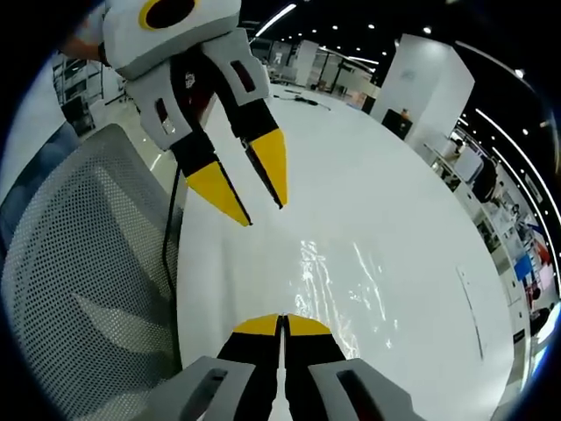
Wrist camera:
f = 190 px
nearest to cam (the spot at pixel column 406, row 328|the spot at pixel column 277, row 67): the spot at pixel column 406, row 328
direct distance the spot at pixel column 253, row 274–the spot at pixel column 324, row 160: 32.5 cm
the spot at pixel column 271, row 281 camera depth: 20.3 cm
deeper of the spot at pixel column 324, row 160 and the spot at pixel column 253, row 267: the spot at pixel column 324, row 160
